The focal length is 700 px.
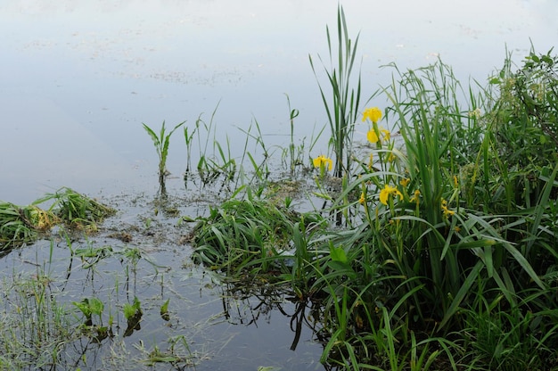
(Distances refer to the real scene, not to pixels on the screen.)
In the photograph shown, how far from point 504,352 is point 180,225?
77.7 inches

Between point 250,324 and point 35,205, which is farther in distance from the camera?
point 35,205

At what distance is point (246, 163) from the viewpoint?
4.75 meters

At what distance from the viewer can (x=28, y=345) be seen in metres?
2.61

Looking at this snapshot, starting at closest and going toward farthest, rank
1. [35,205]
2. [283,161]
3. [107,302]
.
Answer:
[107,302], [35,205], [283,161]

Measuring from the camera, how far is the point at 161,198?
4.16 metres

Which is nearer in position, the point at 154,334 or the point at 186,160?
the point at 154,334

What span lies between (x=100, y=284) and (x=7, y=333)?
0.52 metres

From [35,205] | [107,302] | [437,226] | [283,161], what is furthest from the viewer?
[283,161]

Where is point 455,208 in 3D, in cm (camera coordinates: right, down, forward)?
(67, 9, 266)

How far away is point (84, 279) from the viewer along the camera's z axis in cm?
315

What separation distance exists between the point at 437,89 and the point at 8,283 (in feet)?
8.63

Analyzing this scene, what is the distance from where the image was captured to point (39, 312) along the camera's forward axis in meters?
2.71

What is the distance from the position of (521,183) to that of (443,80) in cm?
157

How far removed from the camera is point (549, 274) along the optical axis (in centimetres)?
243

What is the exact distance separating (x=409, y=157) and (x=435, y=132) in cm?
14

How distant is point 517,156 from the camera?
2.92 metres

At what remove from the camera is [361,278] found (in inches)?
108

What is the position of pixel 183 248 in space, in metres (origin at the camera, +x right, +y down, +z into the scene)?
(-0.48, 0.31, 3.50)

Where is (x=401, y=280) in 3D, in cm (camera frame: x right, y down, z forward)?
(46, 36, 266)

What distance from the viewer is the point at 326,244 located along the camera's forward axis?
305cm

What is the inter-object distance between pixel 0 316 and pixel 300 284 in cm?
123

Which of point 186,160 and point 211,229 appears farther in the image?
point 186,160
